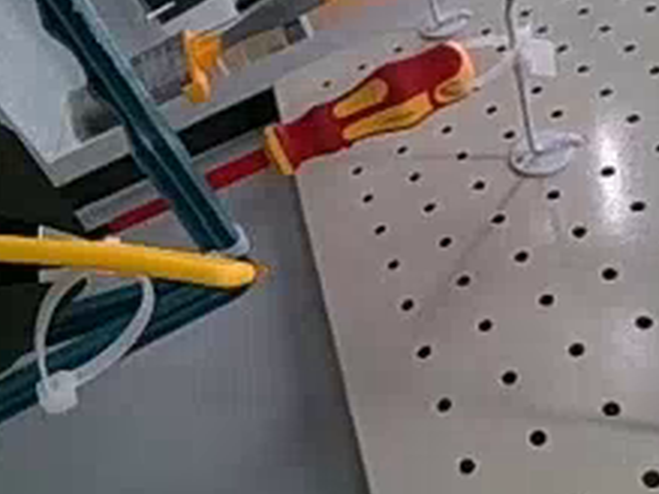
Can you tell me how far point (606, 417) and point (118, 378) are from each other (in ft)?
0.919

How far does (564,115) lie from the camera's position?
14.02 inches

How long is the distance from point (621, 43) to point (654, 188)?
0.125m

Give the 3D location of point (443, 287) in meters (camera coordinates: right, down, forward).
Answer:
(0.054, 0.019, 0.309)

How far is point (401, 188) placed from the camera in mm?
369

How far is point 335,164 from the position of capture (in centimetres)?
41.0

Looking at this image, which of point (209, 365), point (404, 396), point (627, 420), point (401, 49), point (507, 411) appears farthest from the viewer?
point (401, 49)

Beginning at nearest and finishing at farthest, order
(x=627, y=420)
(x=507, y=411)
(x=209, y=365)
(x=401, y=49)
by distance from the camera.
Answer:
(x=627, y=420), (x=507, y=411), (x=209, y=365), (x=401, y=49)

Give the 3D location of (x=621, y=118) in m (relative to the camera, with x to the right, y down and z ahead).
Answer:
(0.153, -0.067, 0.336)

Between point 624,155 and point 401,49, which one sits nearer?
point 624,155

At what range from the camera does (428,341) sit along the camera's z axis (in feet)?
0.953

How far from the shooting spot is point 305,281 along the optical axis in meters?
0.389

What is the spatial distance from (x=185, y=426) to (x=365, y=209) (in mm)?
154

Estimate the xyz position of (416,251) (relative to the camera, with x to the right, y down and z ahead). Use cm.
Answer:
(4.4, 0.2, 33.0)

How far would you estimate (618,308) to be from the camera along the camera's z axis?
0.263 m

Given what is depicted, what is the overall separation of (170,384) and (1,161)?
27.4 cm

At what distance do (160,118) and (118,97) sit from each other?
0.040 feet

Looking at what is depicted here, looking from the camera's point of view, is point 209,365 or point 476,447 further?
point 209,365

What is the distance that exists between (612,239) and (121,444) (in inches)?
10.83

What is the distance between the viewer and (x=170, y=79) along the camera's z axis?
1.437 feet

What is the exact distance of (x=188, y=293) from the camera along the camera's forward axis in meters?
0.219

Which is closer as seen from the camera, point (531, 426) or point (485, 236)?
point (531, 426)

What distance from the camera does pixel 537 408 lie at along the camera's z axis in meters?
0.249
